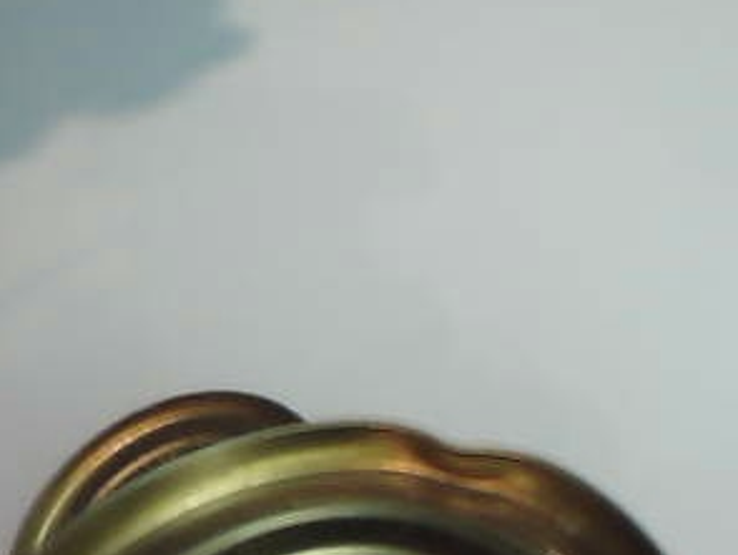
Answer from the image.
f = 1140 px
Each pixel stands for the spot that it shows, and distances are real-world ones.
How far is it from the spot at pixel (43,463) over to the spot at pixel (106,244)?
about 5.7 cm
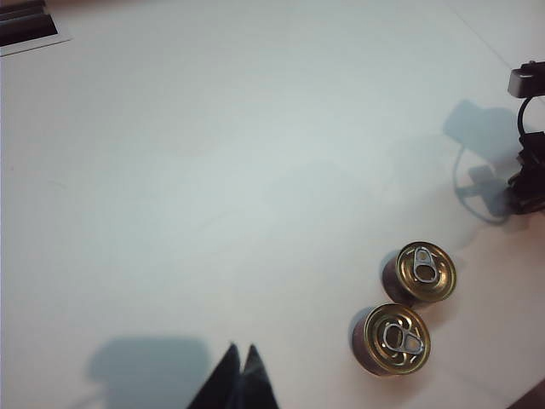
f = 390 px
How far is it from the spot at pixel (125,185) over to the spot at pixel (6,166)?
about 11.3 cm
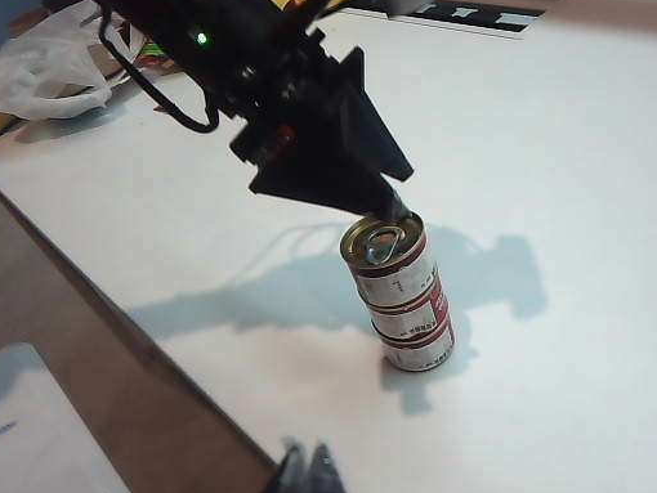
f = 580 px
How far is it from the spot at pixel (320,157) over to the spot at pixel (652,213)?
about 30.2 cm
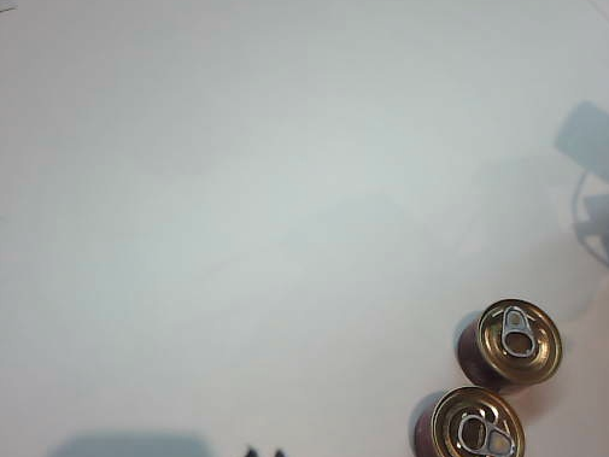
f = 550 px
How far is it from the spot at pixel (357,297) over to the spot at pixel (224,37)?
about 25.1 cm
